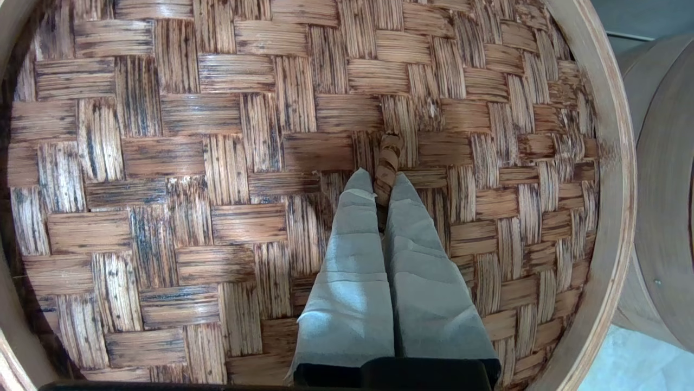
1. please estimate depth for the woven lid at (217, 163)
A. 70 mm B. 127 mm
B.
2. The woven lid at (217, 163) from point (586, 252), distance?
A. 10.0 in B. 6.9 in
B.
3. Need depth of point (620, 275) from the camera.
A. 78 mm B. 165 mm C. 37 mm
B.
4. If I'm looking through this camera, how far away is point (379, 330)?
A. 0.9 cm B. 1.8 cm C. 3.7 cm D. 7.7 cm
D.
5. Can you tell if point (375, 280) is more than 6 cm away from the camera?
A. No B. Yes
B.
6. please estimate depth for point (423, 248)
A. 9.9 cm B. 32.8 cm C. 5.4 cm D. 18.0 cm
A.
